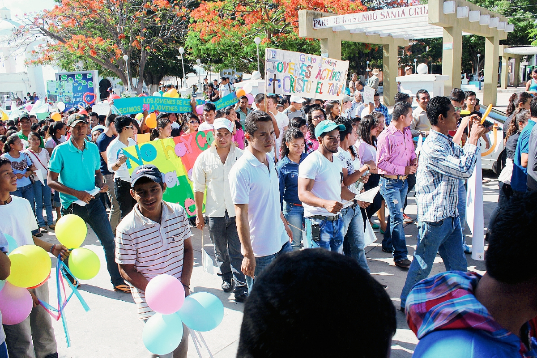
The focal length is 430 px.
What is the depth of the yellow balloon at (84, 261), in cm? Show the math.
Edge pixels: (84, 248), (84, 280)
Actual size ≈ 22.8 cm
Size in pixels = 280 - 248 = 32 px
Depth = focal length · actual size / size in pixels = 430 · 22.8 / 32 = 306.4 cm
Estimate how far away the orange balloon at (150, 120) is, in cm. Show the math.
Edge pixels: (151, 112), (151, 128)
Actual size ≈ 28.0 cm
Size in pixels = 128 - 112 = 16 px
Depth = focal length · actual size / size in pixels = 430 · 28.0 / 16 = 752.5 cm
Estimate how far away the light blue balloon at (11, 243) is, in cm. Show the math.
Edge pixels: (4, 233), (9, 253)
Actual size ≈ 13.6 cm
Size in pixels = √((9 - 4)² + (253 - 233)²) = 21 px
Depth = focal length · actual size / size in pixels = 430 · 13.6 / 21 = 278.5 cm
